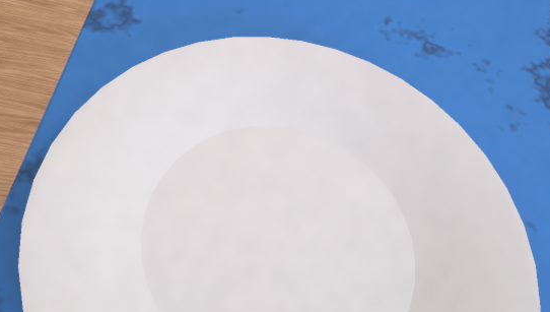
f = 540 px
**Question:** Pixel 434,50 vs the plate near 273,226: how much deeper into the scene is the first, in meters?
**Answer:** 0.084m

**Question:** Between pixel 228,132 and the plate near 273,226, how far is it, in meters?
**Answer:** 0.051m

**Question:** How far off is pixel 376,194 from whoever took this picture, in meters?
**Answer:** 0.255m

